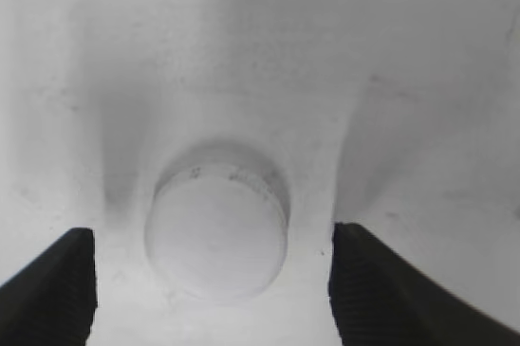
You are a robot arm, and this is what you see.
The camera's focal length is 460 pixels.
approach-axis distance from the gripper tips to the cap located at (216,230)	0.008 m
